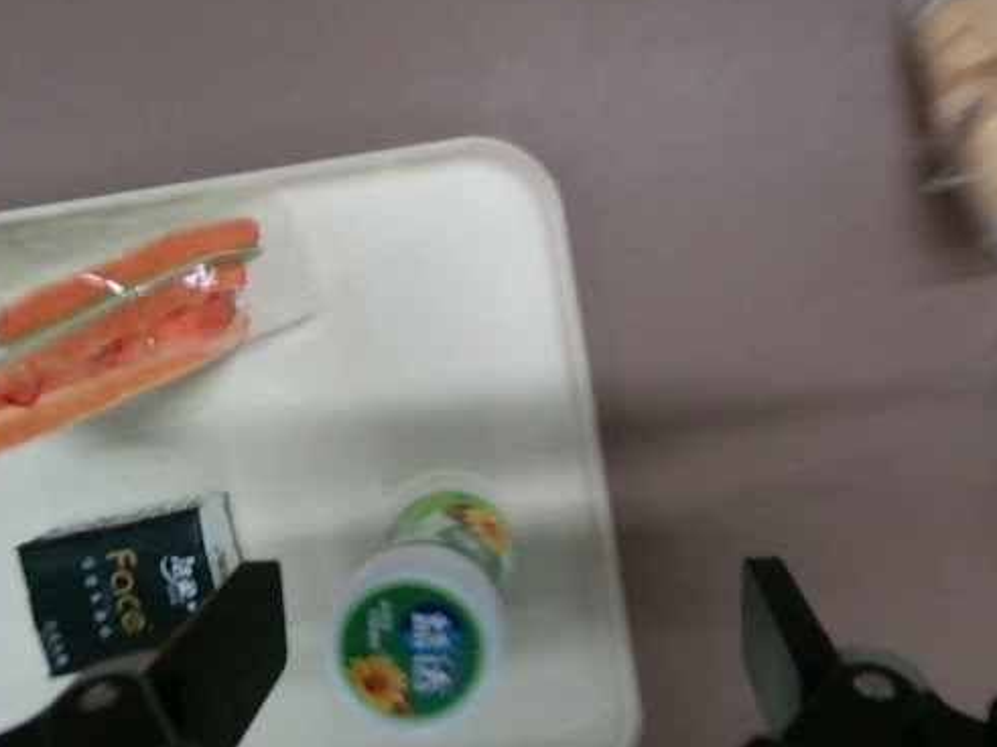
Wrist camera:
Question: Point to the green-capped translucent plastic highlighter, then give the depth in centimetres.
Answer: Not in frame.

Question: If I wanted my jaws lined up with the green gum at [421, 632], how far would I slide sideways?
Answer: Left by 3.6 centimeters.

Question: Tell me the horizontal and vertical moves to align the end effector with the small black box at [124, 577].
Answer: Left by 16.1 centimeters and down by 7.2 centimeters.

Question: Locate the cream tray and estimate the distance from the camera (centimetres).
Answer: [441, 277], 31.7 centimeters

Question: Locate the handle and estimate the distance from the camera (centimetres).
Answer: Not in this picture.

